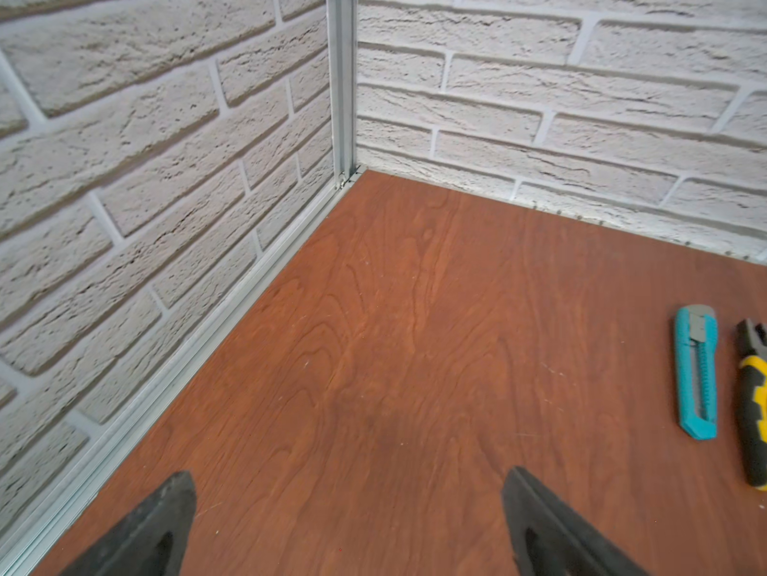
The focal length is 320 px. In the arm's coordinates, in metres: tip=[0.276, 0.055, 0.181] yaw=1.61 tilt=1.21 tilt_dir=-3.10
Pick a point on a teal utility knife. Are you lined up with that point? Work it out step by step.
Teal utility knife: pixel (695, 318)
Going straight down, the gripper lands at: (350, 558)
Error right in the image ≈ 0.361 m
Error up in the image ≈ 0.186 m
Image right, in the arm's axes = (cos(yaw), sin(yaw)) = (cos(1.61), sin(1.61)) = (-0.039, 0.999)
Image up, in the arm's axes = (-sin(yaw), cos(yaw)) = (-0.999, -0.039)
Move = error right · image right + error up · image up = 0.361 · (-0.039, 0.999) + 0.186 · (-0.999, -0.039) = (-0.200, 0.353) m
New position = tip + move = (0.276, 0.055) + (-0.200, 0.353) = (0.076, 0.408) m
Length of the move = √((-0.200)² + 0.353²) = 0.406 m
Lined up (within 0.02 m)? 0.406 ≥ 0.02, so no
